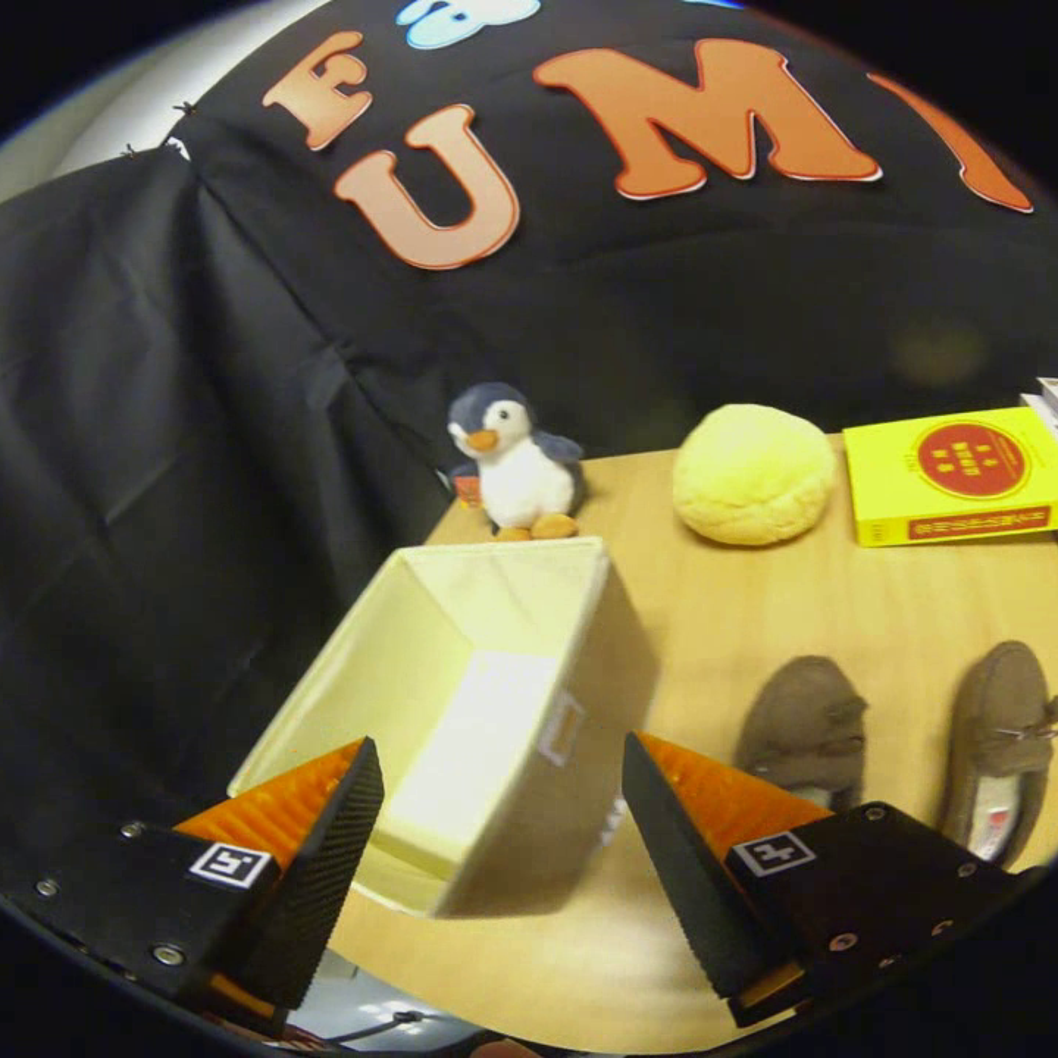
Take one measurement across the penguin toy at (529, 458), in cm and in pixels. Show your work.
True span ≈ 13.3 cm
Opposite edges: (474, 478), (574, 442)
Span in pixels = √((574 − 474)² + (478 − 442)²) = 106 px
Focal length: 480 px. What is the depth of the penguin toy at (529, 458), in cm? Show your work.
Distance from the camera = focal length × true span / span in pixels = 480 × 13.3 / 106 = 60.2 cm
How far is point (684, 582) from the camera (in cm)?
46.3
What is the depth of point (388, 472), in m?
1.04
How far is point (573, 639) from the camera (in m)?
0.24
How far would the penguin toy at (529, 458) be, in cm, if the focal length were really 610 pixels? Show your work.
Distance from the camera = focal length × true span / span in pixels = 610 × 13.3 / 106 = 76.5 cm
